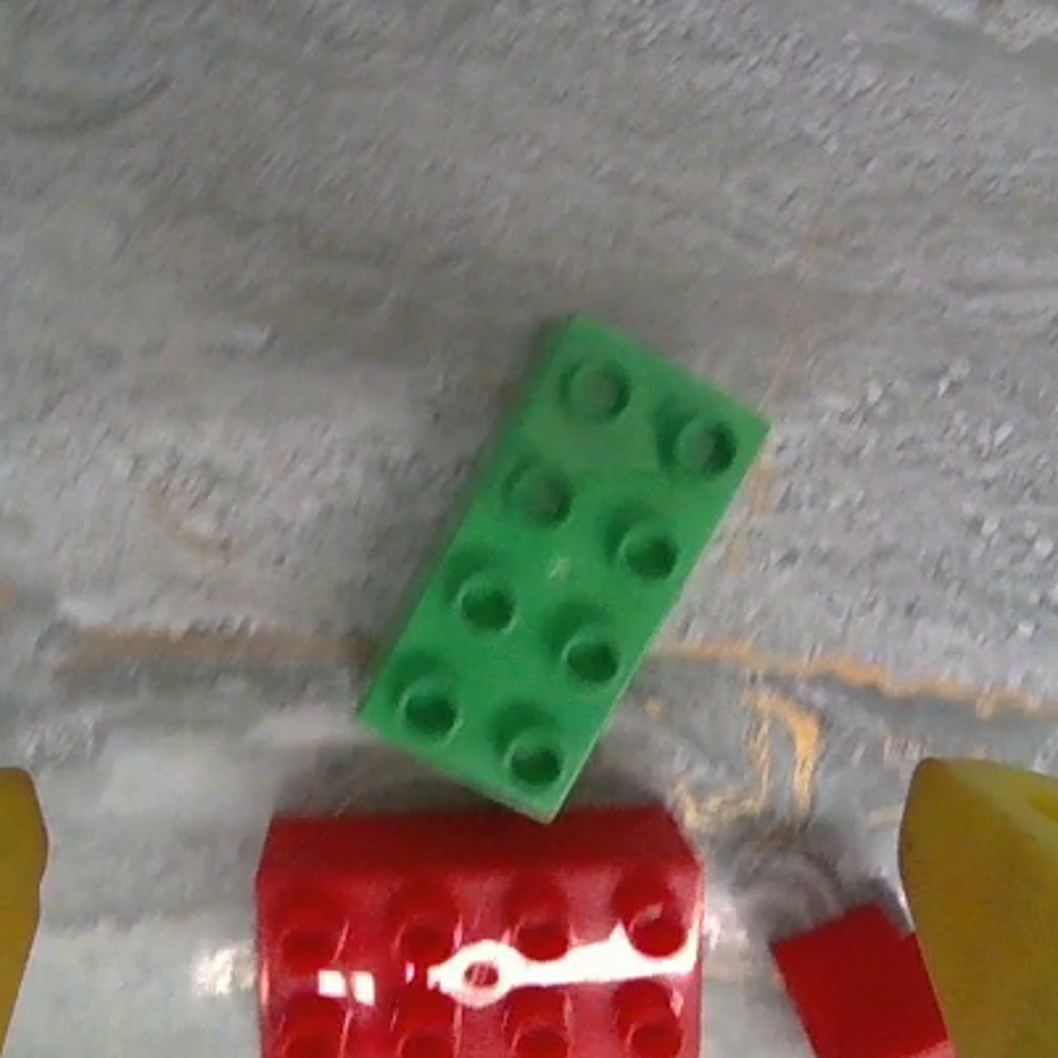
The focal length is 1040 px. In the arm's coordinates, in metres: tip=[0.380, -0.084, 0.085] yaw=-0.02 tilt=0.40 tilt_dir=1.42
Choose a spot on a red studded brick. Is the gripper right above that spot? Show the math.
Red studded brick: at (476, 961)
Going straight down, the gripper lands at: (448, 674)
Error right in the picture ≈ 0.004 m
Error up in the picture ≈ -0.042 m
Picture right, in the arm's axes = (cos(yaw), sin(yaw)) = (cos(-0.02), sin(-0.02)) = (1.000, -0.020)
Picture up, in the arm's axes = (-sin(yaw), cos(yaw)) = (0.020, 1.000)
Move = error right · picture right + error up · picture up = 0.004 · (1.000, -0.020) + (-0.042) · (0.020, 1.000) = (0.003, -0.042) m
Target = tip + move = (0.380, -0.084) + (0.003, -0.042) = (0.383, -0.126) m
Distance to move = √(0.003² + (-0.042)²) = 0.042 m
Lined up (within 0.02 m)? 0.042 ≥ 0.02, so no
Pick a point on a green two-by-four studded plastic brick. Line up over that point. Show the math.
Green two-by-four studded plastic brick: at (565, 565)
Going straight down, the gripper lands at: (448, 674)
Error right in the picture ≈ 0.016 m
Error up in the picture ≈ 0.015 m
Picture right, in the arm's axes = (cos(yaw), sin(yaw)) = (cos(-0.02), sin(-0.02)) = (1.000, -0.020)
Picture up, in the arm's axes = (-sin(yaw), cos(yaw)) = (0.020, 1.000)
Move = error right · picture right + error up · picture up = 0.016 · (1.000, -0.020) + 0.015 · (0.020, 1.000) = (0.016, 0.015) m
Target = tip + move = (0.380, -0.084) + (0.016, 0.015) = (0.396, -0.069) m
Distance to move = √(0.016² + 0.015²) = 0.022 m
Lined up already (within 0.02 m)? 0.022 ≥ 0.02, so no
